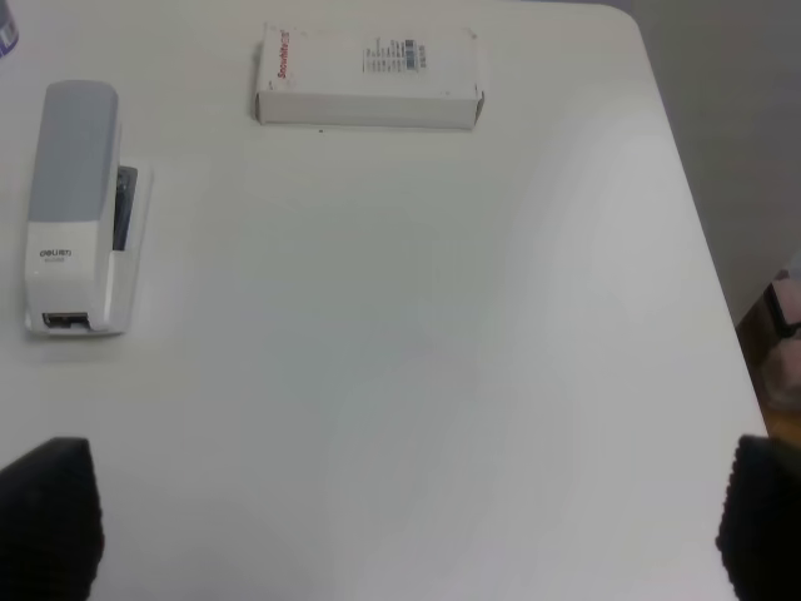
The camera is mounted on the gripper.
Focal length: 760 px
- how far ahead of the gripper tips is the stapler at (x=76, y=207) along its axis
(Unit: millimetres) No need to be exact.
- Roughly 290 mm.
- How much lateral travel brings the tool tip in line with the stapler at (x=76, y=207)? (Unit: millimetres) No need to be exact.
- 162 mm to the left.
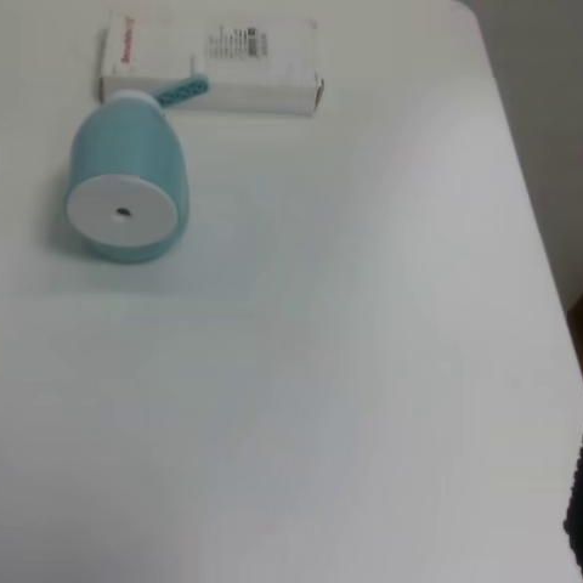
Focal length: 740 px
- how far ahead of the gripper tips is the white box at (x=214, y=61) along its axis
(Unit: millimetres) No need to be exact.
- Roughly 443 mm.
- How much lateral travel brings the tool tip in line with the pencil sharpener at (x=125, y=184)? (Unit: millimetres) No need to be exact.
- 62 mm to the left.
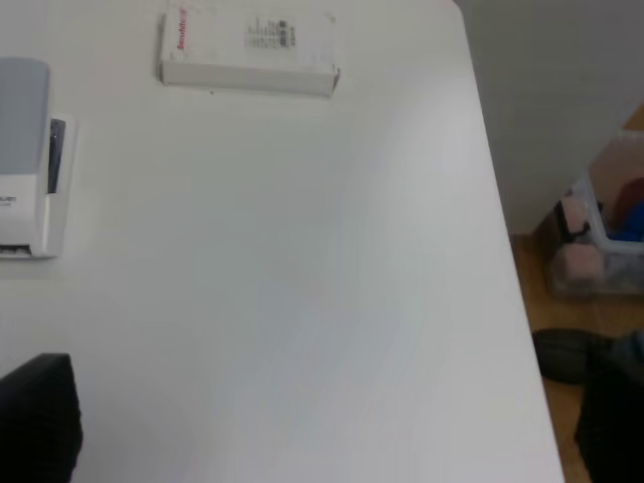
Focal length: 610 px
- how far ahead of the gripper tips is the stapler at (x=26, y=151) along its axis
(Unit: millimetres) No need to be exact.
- Roughly 314 mm.
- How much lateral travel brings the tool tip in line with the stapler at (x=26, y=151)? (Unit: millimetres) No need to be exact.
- 193 mm to the left.
